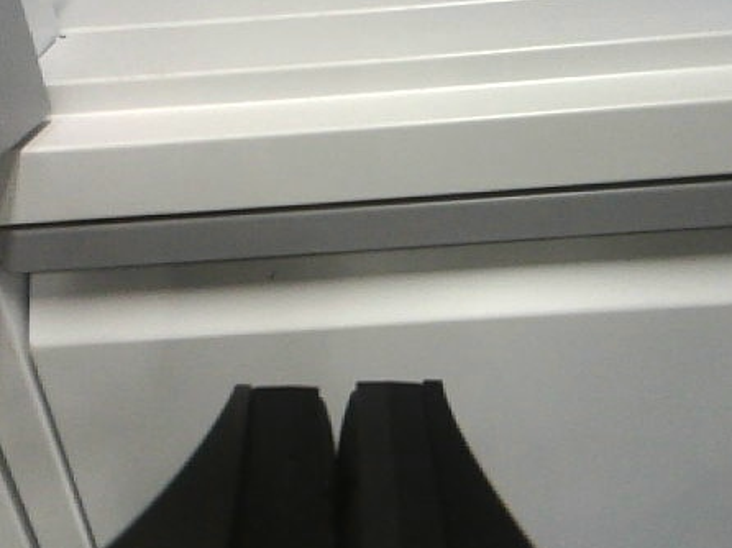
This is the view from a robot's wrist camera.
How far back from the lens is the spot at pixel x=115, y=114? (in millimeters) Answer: 236
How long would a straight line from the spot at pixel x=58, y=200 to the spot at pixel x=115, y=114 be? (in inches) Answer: 1.2
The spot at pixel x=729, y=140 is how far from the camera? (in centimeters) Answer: 22.4
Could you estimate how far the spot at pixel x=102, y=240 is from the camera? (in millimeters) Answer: 239
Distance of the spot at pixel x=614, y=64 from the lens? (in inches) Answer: 9.2
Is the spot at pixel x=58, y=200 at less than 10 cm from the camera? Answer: No.
